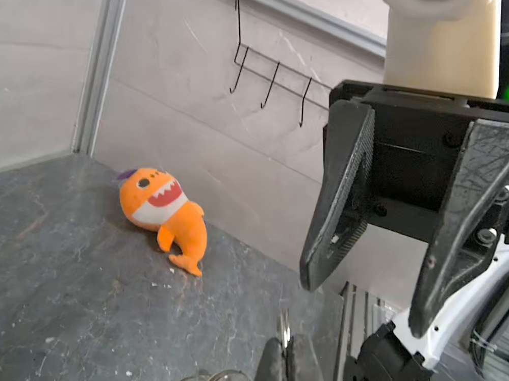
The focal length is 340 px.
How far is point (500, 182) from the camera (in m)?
0.120
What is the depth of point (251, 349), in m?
0.530
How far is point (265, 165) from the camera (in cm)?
79.0
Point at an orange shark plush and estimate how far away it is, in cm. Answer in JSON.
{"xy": [158, 208], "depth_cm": 63.9}
